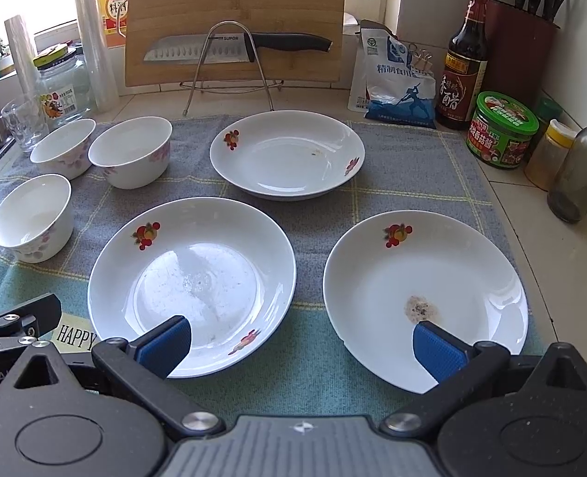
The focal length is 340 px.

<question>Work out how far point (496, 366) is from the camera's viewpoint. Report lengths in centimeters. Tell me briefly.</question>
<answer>I'd say 7.2 cm.</answer>
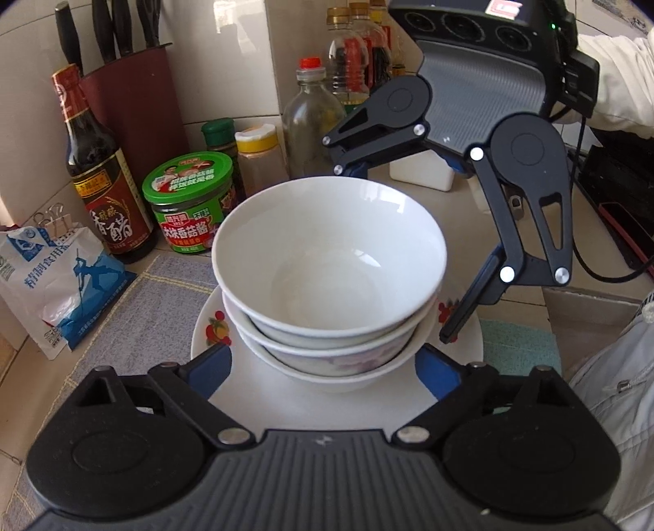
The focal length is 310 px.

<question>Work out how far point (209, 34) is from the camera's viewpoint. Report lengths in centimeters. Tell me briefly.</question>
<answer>Its depth is about 26.3 cm.</answer>
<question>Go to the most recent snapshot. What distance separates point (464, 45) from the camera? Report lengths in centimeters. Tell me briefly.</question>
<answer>11.8 cm.</answer>
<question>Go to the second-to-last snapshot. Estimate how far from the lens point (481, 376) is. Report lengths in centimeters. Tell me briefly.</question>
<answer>I'd estimate 6.8 cm.</answer>
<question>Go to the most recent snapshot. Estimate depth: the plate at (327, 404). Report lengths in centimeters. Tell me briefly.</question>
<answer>18.1 cm or so.</answer>
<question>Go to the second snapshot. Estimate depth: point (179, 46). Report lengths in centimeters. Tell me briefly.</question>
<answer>It's about 27.8 cm away.</answer>
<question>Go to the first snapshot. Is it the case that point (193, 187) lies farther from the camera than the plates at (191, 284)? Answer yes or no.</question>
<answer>yes</answer>
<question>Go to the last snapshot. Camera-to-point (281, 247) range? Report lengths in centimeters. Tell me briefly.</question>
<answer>16.0 cm from the camera.</answer>
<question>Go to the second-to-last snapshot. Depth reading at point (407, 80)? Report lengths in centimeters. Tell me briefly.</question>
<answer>47.9 cm from the camera.</answer>
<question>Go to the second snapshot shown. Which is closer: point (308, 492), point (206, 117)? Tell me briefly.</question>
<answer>It looks like point (308, 492) is nearer.</answer>
